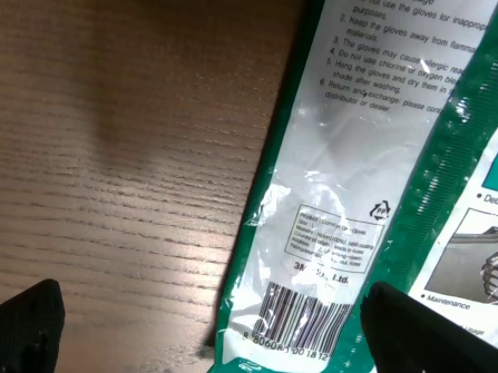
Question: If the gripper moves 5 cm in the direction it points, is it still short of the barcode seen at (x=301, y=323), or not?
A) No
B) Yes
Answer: A

